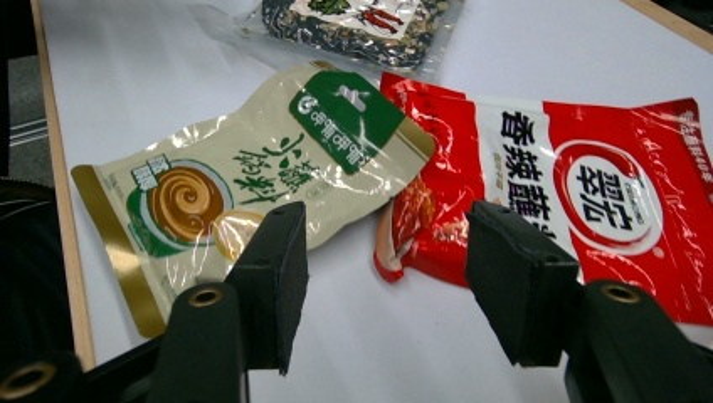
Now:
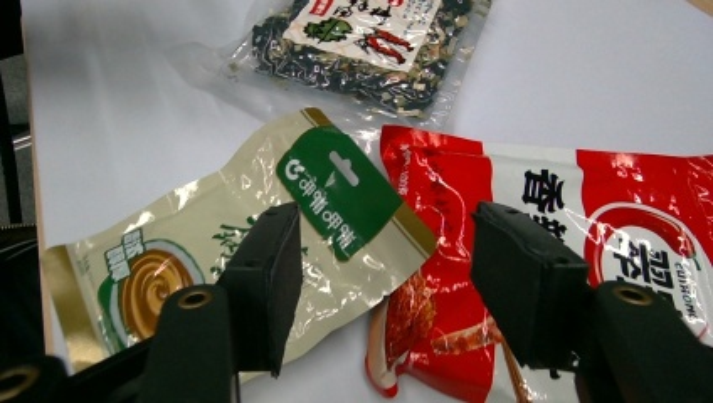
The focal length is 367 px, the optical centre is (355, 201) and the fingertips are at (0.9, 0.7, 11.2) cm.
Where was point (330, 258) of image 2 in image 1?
[341, 171]
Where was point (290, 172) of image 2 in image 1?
[302, 107]
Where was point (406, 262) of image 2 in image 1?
[407, 168]
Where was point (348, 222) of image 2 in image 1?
[356, 142]
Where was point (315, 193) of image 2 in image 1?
[326, 122]
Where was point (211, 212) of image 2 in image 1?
[229, 141]
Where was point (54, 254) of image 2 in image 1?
[81, 172]
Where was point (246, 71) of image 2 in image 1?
[257, 34]
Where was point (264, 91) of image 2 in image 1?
[275, 48]
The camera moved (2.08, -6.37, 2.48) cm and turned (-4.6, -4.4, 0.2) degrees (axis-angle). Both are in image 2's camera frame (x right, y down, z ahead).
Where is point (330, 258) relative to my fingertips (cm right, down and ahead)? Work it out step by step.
Match in image 1: (341, 171)
Lens distortion: small
Corrected for the turn = (341, 171) rotated by (4.6, 4.4, -0.2) degrees = (369, 141)
Shift in y = 141 - 258 = -117 px
Pixels from centre = 141 - 201 = -60 px
Depth = (focal length · move down - pixels from centre · move ahead) / shift = (367 · (-6.37) - (-60) · 2.48) / (-117) = (-2337.79 - (-148.8)) / (-117) = -2188.99 / (-117) = 18.7 cm
Right of the camera = (x - centre x) · depth / focal length = (330 - 355) · 18.7 / 367 = -1.3 cm
Down from the camera = (y - centre y) · depth / focal length = (258 - 201) · 18.7 / 367 = 2.9 cm
From the fingertips = (right, down, depth) - fingertips = (-1.3, 2.9, 18.7) - (0.9, 0.7, 11.2) = (-2.2, 2.2, 7.5) cm
Between the fingers? no
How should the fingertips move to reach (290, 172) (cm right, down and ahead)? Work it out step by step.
Match in image 1: (302, 107)
Lens distortion: small
Corrected for the turn = (302, 107) rotated by (4.6, 4.4, -0.2) degrees = (329, 76)
Shift in y = 76 - 172 = -96 px
Pixels from centre = 76 - 201 = -125 px
Depth = (focal length · move down - pixels from centre · move ahead) / shift = (367 · (-6.37) - (-125) · 2.48) / (-96) = (-2337.79 - (-310)) / (-96) = -2027.79 / (-96) = 21.1 cm
Right of the camera = (x - centre x) · depth / focal length = (290 - 355) · 21.1 / 367 = -3.7 cm
Down from the camera = (y - centre y) · depth / focal length = (172 - 201) · 21.1 / 367 = -1.7 cm
From the fingertips = (right, down, depth) - fingertips = (-3.7, -1.7, 21.1) - (0.9, 0.7, 11.2) = (-4.6, -2.4, 9.9) cm
Between the fingers? no
